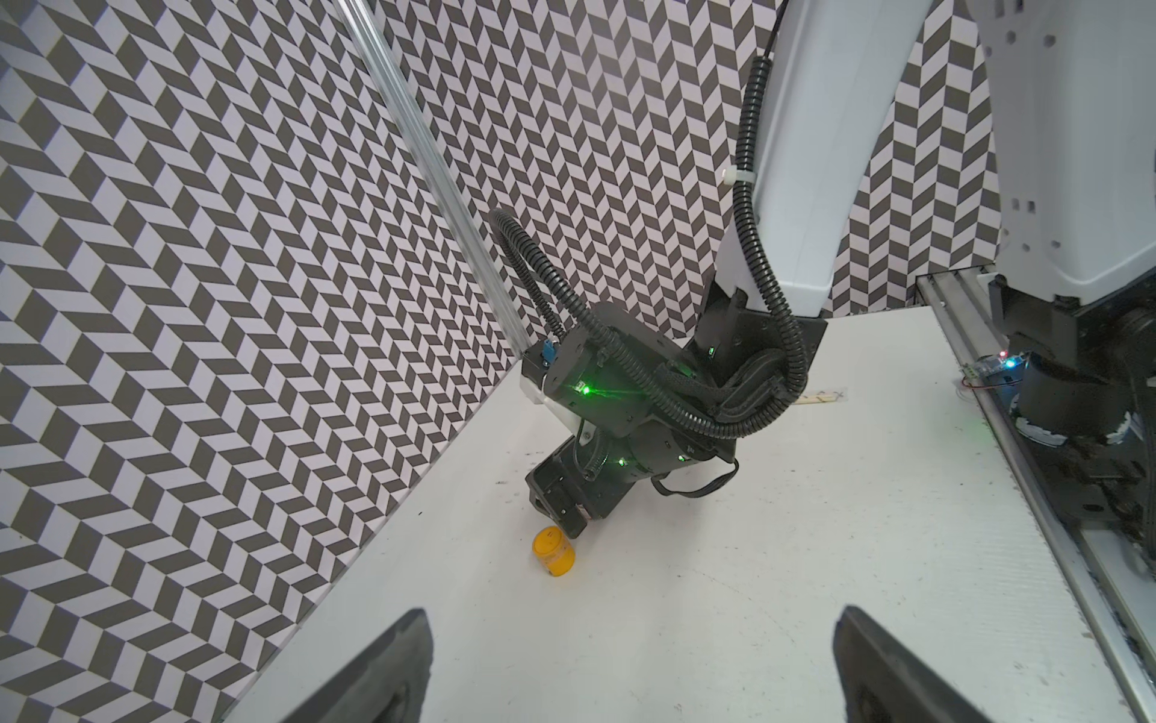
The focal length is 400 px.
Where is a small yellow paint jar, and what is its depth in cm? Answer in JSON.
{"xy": [551, 546], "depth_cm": 38.7}
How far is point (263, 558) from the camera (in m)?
0.453
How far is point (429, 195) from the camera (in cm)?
68.6
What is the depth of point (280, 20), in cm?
50.1
